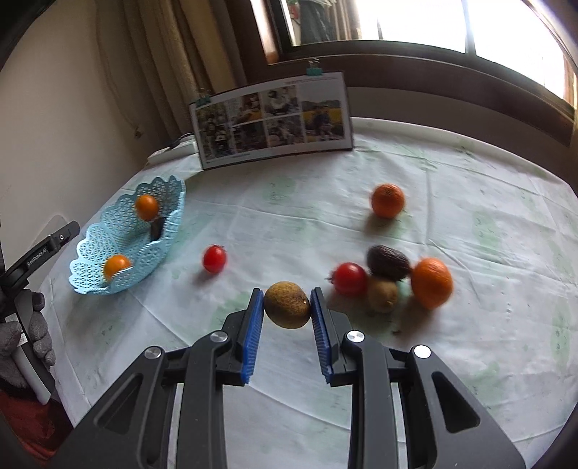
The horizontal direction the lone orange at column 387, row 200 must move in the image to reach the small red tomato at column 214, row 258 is left.
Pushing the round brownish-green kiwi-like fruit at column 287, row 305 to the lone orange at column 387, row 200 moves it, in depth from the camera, farther
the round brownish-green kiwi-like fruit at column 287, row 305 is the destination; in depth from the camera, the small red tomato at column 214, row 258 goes closer
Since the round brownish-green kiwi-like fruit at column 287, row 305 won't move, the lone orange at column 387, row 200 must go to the left in the image to meet it.
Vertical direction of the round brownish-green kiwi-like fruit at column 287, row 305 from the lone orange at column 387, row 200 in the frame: down
